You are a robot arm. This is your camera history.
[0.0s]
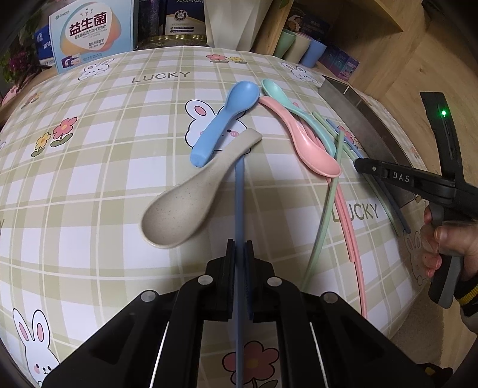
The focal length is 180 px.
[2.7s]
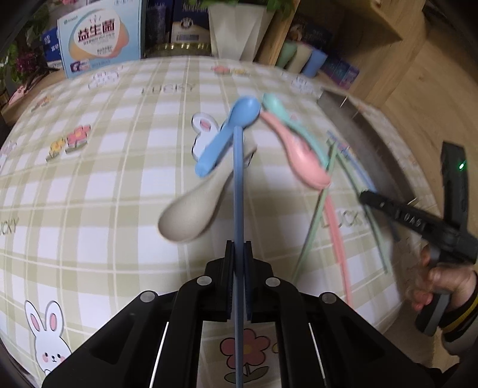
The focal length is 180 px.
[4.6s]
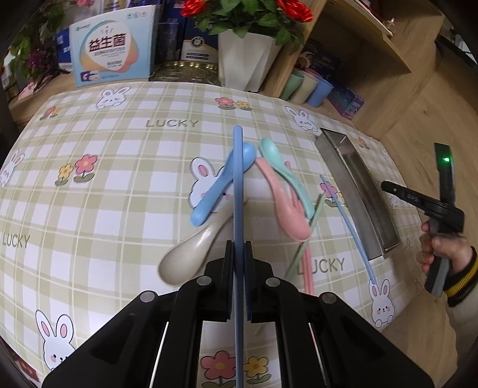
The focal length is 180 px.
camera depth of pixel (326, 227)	26 centimetres
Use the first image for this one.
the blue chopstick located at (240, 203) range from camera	15 centimetres
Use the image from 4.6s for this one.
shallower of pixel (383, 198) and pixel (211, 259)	pixel (211, 259)
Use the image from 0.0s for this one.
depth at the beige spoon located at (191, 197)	13 centimetres
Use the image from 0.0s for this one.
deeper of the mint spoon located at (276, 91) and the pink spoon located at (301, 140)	the mint spoon
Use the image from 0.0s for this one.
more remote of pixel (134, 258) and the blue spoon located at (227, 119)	the blue spoon located at (227, 119)
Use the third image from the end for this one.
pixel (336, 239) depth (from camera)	15 centimetres
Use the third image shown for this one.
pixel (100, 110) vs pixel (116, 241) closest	pixel (116, 241)
